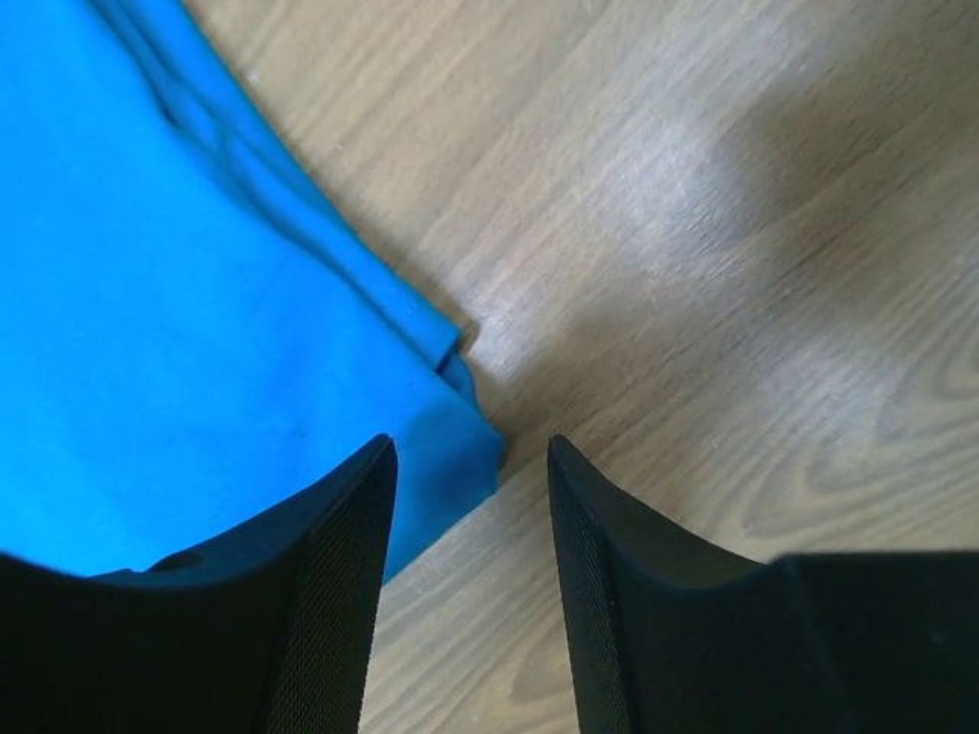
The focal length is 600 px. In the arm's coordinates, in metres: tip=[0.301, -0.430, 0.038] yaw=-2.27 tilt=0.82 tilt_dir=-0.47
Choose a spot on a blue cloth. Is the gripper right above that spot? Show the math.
Blue cloth: pixel (208, 343)
Spot straight below the gripper: (482, 431)
Error right in the image ≈ -0.079 m
Error up in the image ≈ 0.024 m
Image right, in the arm's axes = (cos(yaw), sin(yaw)) = (cos(-2.27), sin(-2.27)) = (-0.644, -0.765)
Image up, in the arm's axes = (-sin(yaw), cos(yaw)) = (0.765, -0.644)
Move = error right · image right + error up · image up = -0.079 · (-0.644, -0.765) + 0.024 · (0.765, -0.644) = (0.069, 0.045) m
New position = tip + move = (0.301, -0.430) + (0.069, 0.045) = (0.370, -0.385) m
Length of the move = √(0.069² + 0.045²) = 0.082 m
Lined up (within 0.02 m)? 0.082 ≥ 0.02, so no
